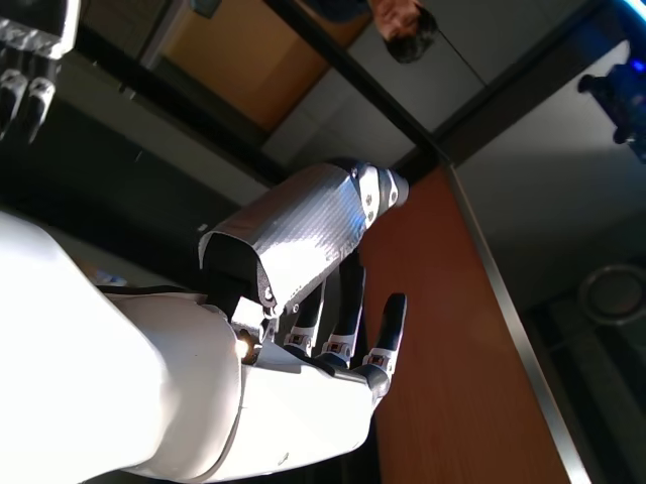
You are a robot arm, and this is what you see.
1. Which has the larger distance to the camera, the point at (128, 136) or the point at (382, 159)?
The more distant is the point at (382, 159).
2. Which would the camera see as farther away: the point at (516, 373) or the point at (89, 177)?
The point at (89, 177) is deeper.
3. What's the distance from my viewpoint to the point at (147, 146)? A rough figure will do.
About 2.4m from the camera.
4. How far does the camera sit from the point at (109, 269)? A rough figure will do.
3.3m or so.
5. What's the z-distance of the point at (528, 182) from the camera? A rough figure will do.
That's 2.3m.
